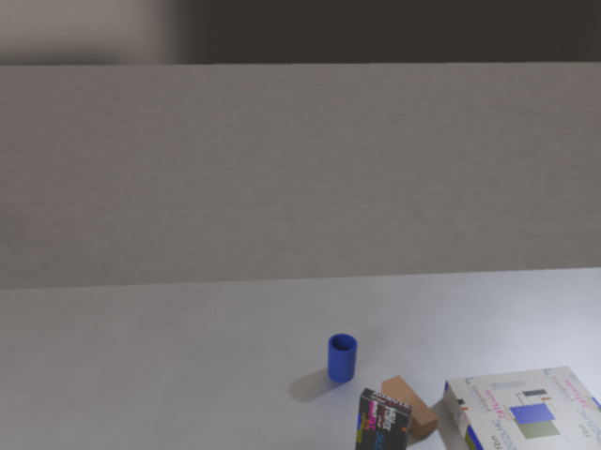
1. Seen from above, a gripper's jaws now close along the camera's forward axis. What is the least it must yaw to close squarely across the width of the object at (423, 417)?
63°
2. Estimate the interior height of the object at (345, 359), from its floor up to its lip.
4 centimeters
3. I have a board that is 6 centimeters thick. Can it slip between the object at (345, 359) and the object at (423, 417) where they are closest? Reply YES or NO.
NO
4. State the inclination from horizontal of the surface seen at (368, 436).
90°
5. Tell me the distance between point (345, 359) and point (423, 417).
10 centimeters
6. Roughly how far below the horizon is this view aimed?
29°
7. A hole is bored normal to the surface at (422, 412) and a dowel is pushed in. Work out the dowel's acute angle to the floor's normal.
0°
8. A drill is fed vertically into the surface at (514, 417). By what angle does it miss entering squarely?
0°
